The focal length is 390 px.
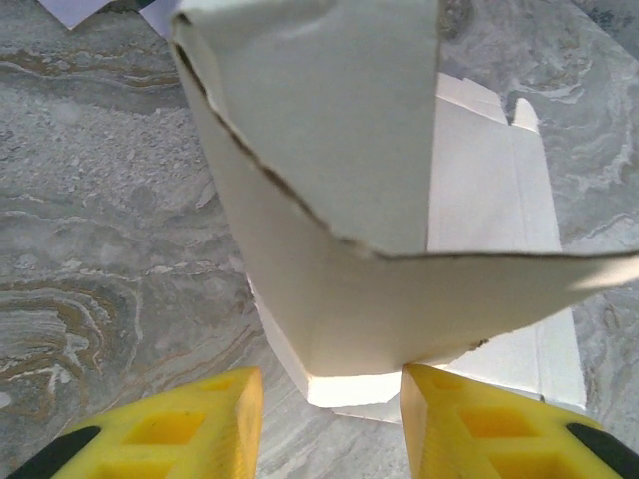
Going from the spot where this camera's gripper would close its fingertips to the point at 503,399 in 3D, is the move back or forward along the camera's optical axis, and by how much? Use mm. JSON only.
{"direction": "back", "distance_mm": 22}

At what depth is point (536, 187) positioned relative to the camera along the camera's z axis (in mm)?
276

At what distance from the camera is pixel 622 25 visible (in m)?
0.477

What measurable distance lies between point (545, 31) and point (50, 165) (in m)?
0.428

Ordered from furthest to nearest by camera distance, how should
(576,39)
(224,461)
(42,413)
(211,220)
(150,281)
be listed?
(576,39) → (211,220) → (150,281) → (42,413) → (224,461)

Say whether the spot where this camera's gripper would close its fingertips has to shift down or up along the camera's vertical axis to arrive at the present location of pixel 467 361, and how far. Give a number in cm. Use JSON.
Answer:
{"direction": "down", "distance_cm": 2.7}

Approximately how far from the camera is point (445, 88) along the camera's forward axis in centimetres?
28.5

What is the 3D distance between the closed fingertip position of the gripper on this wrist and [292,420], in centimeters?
8.0

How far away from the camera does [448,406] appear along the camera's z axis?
0.225 feet

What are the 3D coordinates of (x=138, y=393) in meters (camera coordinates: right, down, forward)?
(-0.070, 0.058, 0.146)

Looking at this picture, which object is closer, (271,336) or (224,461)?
(224,461)

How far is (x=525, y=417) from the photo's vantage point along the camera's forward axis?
0.065m

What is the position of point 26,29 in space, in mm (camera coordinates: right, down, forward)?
(-146, -103, 190)

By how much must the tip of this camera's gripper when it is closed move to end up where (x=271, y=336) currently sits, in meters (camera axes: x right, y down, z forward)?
(-0.024, 0.006, 0.073)

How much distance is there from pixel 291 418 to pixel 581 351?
0.180 metres

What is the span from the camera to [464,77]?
0.982 feet

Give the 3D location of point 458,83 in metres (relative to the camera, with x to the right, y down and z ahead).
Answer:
(0.101, -0.118, 0.293)

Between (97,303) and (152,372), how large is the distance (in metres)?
0.035

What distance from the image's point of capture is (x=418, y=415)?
76 mm

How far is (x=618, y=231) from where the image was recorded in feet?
0.946

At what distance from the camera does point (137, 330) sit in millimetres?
155

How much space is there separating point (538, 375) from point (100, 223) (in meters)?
0.232

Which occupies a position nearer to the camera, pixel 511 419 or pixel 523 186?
pixel 511 419

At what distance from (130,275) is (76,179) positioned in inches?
2.00

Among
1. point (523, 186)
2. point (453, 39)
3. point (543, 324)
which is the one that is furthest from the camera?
point (453, 39)

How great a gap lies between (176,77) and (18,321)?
5.47 inches

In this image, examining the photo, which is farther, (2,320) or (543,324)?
(543,324)
